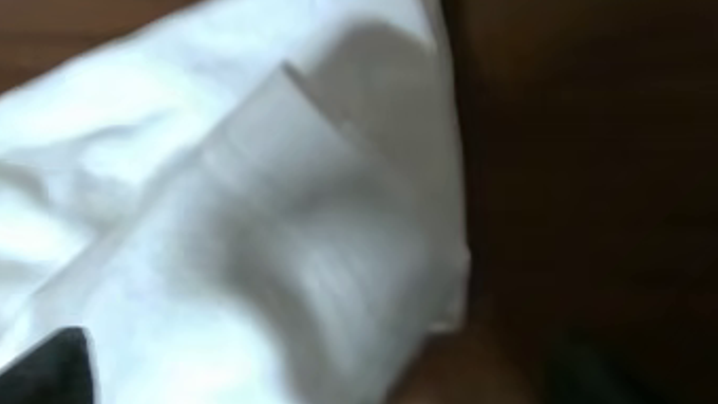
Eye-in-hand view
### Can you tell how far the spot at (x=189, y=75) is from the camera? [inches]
5.7

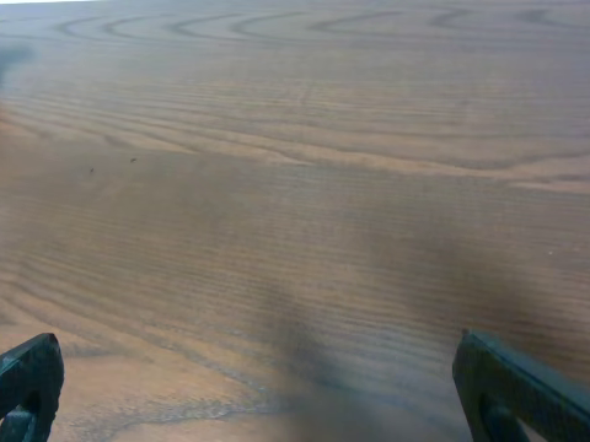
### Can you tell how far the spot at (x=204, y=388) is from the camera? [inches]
8.3

